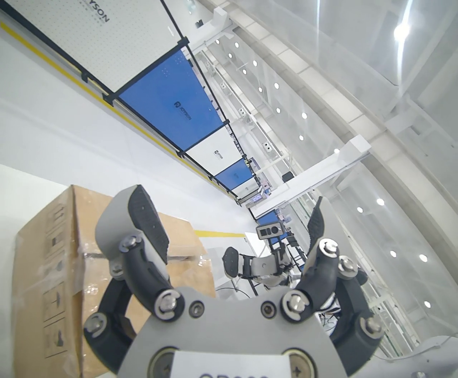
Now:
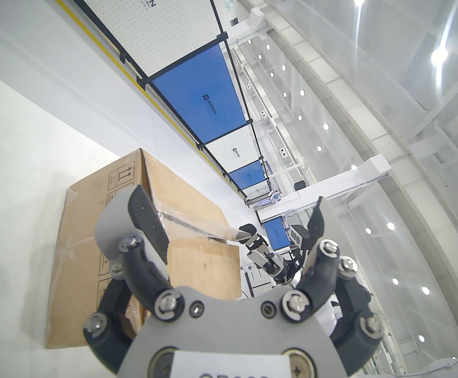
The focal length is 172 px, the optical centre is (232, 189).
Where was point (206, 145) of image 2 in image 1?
[187, 152]
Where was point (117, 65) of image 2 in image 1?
[79, 86]
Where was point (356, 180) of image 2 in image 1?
[340, 163]
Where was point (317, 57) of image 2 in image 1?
[286, 49]
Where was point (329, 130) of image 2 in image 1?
[308, 118]
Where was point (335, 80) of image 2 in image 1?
[305, 69]
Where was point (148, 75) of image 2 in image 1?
[113, 90]
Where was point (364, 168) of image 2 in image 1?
[346, 150]
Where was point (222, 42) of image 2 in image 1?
[184, 47]
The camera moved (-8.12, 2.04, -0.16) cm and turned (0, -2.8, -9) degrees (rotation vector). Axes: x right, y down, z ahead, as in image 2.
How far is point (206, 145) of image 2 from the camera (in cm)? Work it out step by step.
Match in image 1: (187, 152)
Lens distortion: small
Corrected for the turn = (187, 152) rotated by (0, 2.8, 9) degrees = (202, 147)
Disparity in x = 202 - 206 = -4 px, too small to triangulate
Depth by eye: about 347.5 cm
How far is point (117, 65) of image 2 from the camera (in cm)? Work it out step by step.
Match in image 1: (79, 86)
Lens distortion: too large to triangulate
Depth by eye: about 169.1 cm
